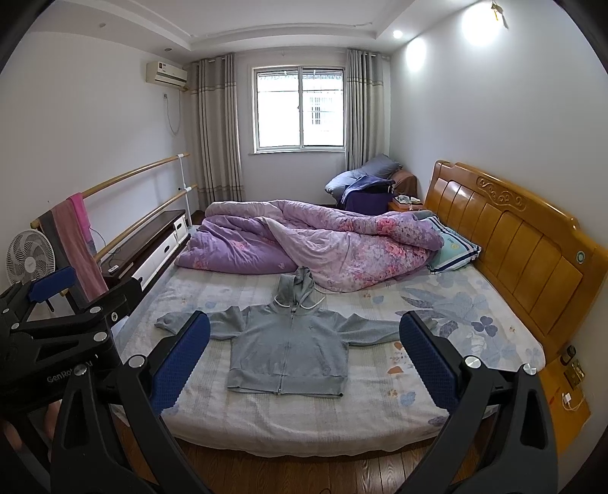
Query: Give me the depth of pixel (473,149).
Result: 1.40 m
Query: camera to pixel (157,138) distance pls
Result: 2.37 m
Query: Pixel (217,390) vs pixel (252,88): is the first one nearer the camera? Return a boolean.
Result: True
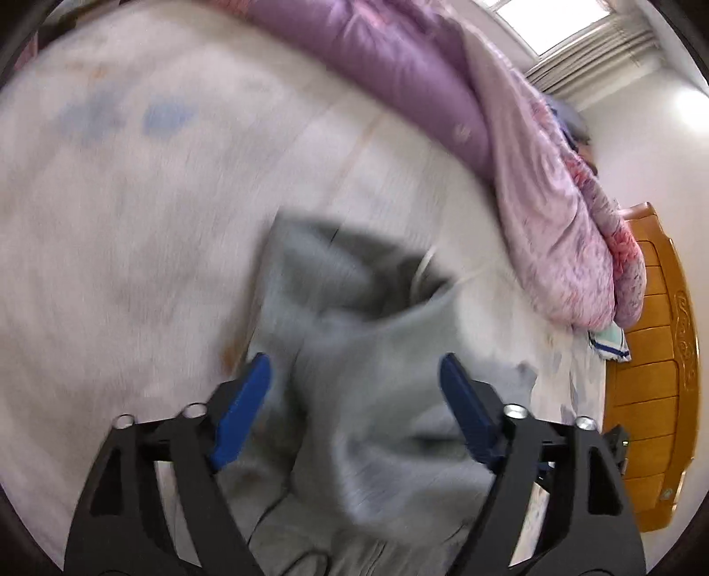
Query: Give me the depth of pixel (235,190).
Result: 0.23 m
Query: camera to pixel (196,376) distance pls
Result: 0.17 m
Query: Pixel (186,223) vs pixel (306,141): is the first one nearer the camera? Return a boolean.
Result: True
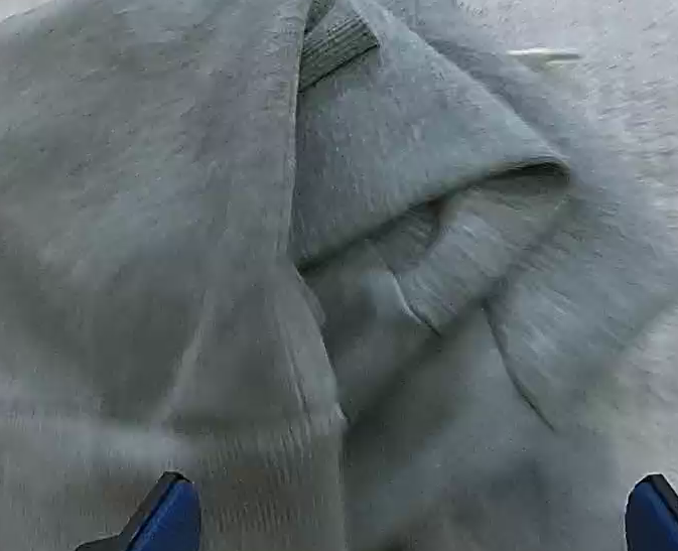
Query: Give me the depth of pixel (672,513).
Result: 0.09 m
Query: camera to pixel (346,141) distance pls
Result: 0.17 m
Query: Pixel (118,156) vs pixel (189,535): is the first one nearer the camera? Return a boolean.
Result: False
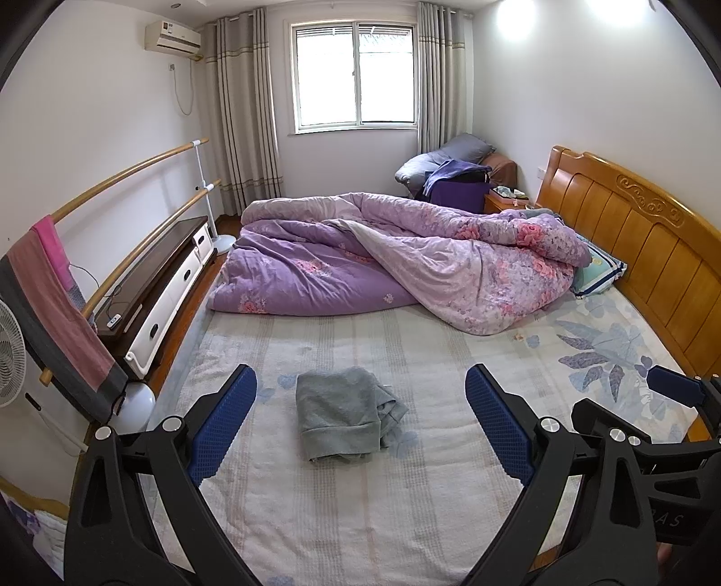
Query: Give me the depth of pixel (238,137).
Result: 2.59 m
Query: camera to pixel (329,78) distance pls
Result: 2.49 m
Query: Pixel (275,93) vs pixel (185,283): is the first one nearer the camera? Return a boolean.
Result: False
